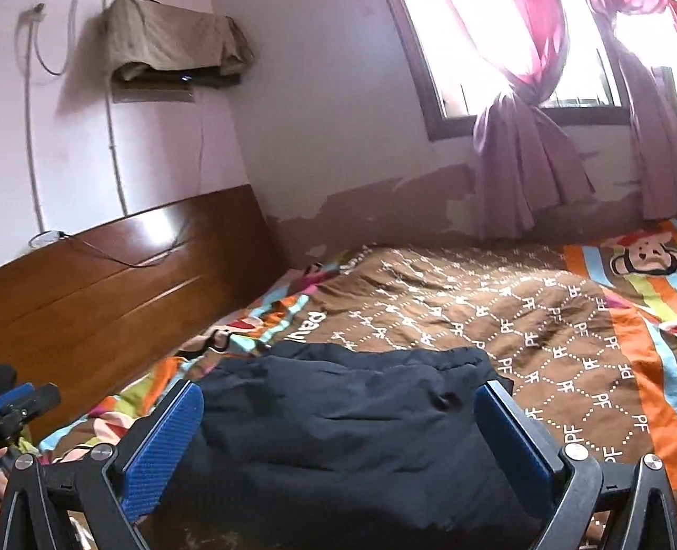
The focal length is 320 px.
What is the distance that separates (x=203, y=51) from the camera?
112.3cm

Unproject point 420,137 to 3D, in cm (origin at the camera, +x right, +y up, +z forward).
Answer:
(33.7, 56.8, 121.8)

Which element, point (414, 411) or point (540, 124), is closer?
point (414, 411)

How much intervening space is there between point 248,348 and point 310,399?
495mm

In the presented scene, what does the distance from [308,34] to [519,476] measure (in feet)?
5.476

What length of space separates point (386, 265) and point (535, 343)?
60.7cm

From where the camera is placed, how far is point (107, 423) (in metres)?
0.558

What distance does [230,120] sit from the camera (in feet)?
4.937

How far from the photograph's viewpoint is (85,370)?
2.313 ft

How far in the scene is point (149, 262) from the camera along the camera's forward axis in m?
0.985

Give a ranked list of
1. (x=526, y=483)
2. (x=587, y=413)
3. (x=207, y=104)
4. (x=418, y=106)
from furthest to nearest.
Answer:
(x=207, y=104), (x=418, y=106), (x=587, y=413), (x=526, y=483)

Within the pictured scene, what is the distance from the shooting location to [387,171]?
132.7 cm

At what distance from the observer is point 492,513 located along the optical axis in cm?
21.6

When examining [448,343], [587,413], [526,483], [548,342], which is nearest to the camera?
[526,483]

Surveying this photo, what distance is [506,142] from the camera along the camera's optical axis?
3.328 ft

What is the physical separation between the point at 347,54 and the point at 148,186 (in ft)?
3.309

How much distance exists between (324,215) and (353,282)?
0.562 metres

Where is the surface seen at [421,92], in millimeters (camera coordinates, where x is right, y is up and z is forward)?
(337, 752, 1144)

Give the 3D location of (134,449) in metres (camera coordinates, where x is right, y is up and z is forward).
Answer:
(-0.057, -0.048, 0.067)

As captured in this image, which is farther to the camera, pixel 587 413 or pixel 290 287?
pixel 290 287

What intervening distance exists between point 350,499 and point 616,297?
62.9cm

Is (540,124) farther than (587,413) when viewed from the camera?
Yes

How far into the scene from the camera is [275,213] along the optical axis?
5.304ft
